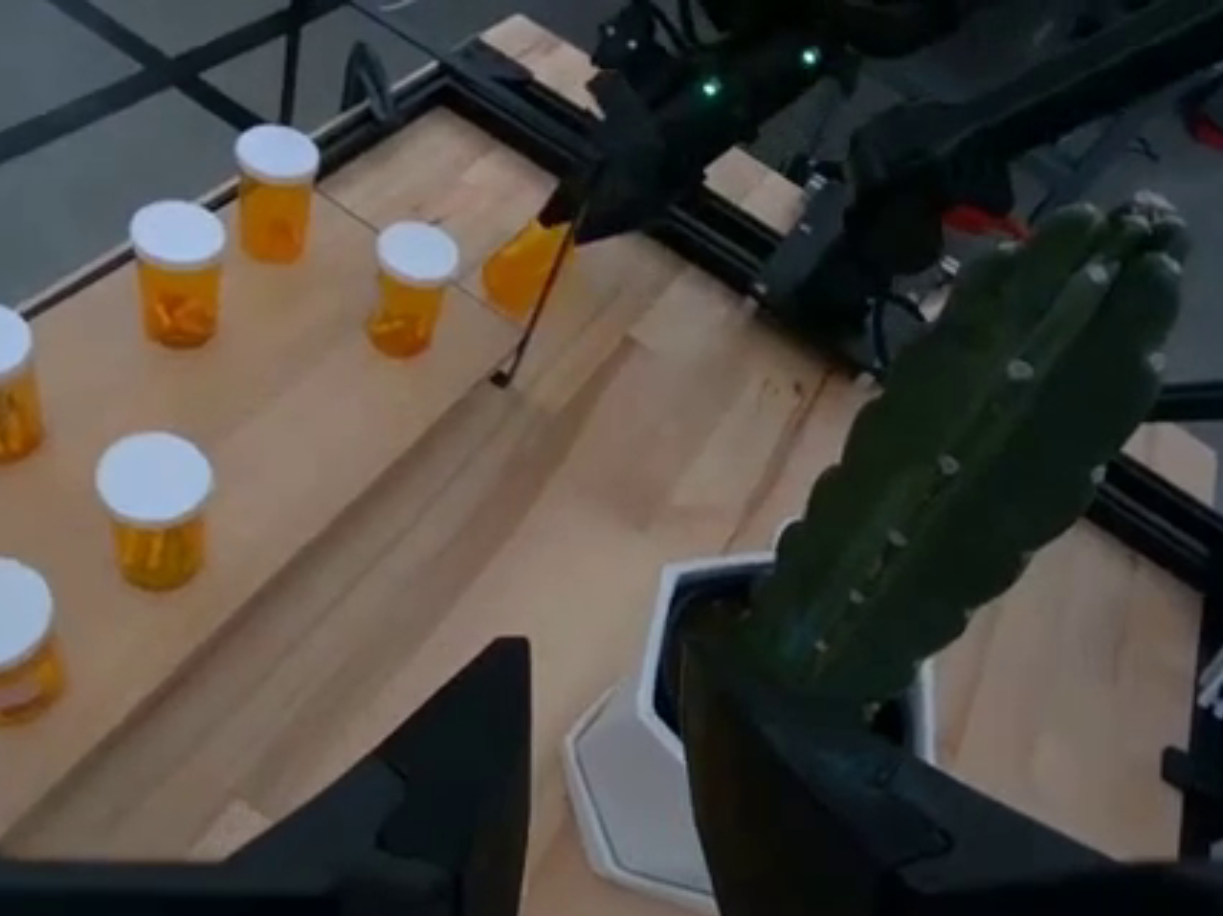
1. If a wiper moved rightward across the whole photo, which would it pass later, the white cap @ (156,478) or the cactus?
the cactus
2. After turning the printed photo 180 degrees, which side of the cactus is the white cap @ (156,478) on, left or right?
right
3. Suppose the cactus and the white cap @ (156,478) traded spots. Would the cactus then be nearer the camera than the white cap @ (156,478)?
no
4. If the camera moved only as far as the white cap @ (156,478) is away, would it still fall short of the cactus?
no
